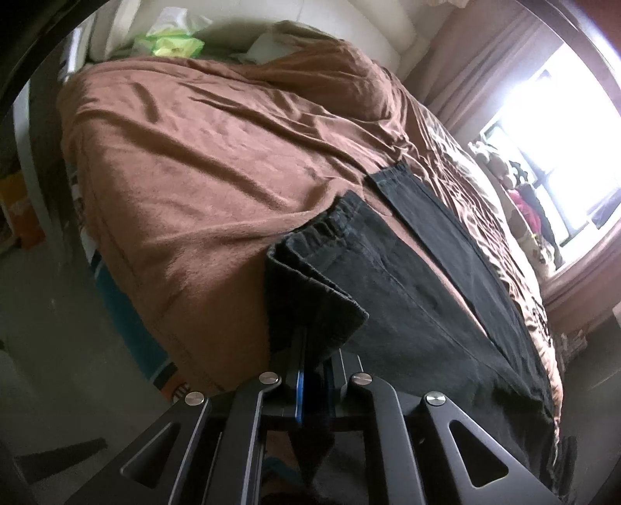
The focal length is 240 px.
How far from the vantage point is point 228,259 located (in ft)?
0.416

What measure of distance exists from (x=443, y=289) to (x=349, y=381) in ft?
0.703

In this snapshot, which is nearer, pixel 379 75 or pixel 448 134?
pixel 379 75

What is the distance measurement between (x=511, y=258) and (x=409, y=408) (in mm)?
992

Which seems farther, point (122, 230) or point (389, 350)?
point (389, 350)

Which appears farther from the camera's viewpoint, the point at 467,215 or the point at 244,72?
the point at 467,215

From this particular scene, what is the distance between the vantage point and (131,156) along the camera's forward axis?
122mm

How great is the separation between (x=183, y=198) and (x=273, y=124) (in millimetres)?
188

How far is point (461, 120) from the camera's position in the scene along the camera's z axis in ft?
3.679

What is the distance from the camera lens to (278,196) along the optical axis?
17.7cm

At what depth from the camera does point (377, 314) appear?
0.158m

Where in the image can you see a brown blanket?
(202, 155)

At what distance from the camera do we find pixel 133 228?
4.28 inches

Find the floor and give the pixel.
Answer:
(50,329)

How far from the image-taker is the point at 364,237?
209 millimetres

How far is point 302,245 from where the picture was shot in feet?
0.515

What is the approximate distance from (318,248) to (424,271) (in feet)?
0.454

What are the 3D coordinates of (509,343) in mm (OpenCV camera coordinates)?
(347, 131, 298)

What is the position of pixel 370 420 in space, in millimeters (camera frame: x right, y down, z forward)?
(16, 42, 55)
